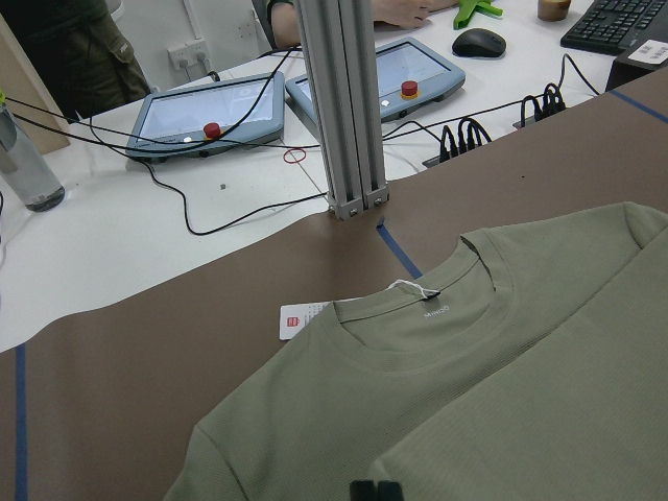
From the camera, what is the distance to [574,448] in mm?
359

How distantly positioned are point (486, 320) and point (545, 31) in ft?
2.791

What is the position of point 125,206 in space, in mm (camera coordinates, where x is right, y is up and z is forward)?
(-357, 73, 823)

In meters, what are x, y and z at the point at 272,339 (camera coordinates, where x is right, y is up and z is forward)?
(-0.061, -0.088, 0.468)

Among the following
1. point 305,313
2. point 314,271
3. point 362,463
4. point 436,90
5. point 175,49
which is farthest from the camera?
point 175,49

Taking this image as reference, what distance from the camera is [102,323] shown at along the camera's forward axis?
1.677ft

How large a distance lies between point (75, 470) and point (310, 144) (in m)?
0.625

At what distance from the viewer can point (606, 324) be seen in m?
0.425

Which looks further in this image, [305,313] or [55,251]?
[55,251]

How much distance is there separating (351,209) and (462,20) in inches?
30.41

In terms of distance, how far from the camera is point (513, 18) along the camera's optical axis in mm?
1097

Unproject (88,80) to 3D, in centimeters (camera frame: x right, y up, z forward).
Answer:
(-62.4, 42.5, 121.7)

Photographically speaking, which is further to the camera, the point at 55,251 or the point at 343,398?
the point at 55,251

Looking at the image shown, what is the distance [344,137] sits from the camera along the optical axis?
48.7cm

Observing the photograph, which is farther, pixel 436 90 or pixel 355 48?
pixel 436 90

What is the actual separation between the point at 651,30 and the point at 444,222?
2.175 ft

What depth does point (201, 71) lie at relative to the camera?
87.92 inches

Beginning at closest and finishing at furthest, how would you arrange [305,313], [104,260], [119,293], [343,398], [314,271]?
1. [343,398]
2. [305,313]
3. [314,271]
4. [119,293]
5. [104,260]

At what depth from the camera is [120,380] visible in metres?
0.459

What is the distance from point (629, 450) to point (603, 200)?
0.280 metres

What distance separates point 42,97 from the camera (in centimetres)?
93.2

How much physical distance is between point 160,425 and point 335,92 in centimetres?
33.9

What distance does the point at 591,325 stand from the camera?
1.398 ft
